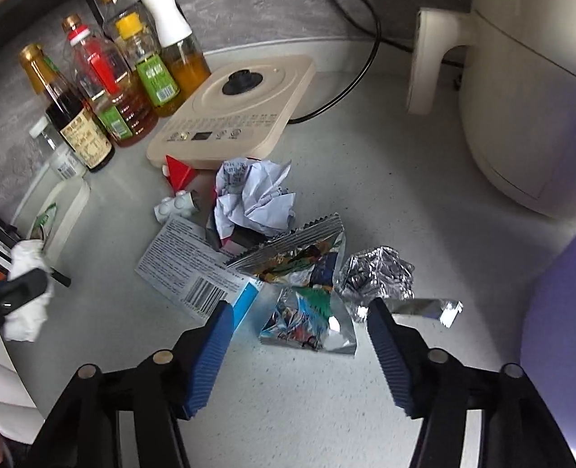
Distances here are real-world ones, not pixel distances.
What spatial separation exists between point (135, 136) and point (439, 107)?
426 mm

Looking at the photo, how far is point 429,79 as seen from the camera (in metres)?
0.195

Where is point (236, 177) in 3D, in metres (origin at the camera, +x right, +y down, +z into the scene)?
(-0.038, -0.041, 0.199)

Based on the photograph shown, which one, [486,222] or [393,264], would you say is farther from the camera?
[486,222]

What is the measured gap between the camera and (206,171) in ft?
0.934

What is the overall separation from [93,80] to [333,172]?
0.361m

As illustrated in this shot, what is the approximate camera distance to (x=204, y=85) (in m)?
0.357

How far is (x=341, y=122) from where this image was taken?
0.279 m

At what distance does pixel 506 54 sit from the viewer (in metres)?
0.111

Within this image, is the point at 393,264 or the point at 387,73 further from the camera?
the point at 387,73

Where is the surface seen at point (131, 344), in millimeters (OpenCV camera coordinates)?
(-137, 95, 199)

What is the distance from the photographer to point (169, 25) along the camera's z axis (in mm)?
287

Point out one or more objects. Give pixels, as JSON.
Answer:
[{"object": "torn foil snack wrapper", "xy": [304, 309]}]

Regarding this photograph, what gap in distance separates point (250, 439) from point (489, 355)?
0.168m

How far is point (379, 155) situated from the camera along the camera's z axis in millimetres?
243

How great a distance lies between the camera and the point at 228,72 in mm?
362

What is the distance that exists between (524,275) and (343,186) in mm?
171
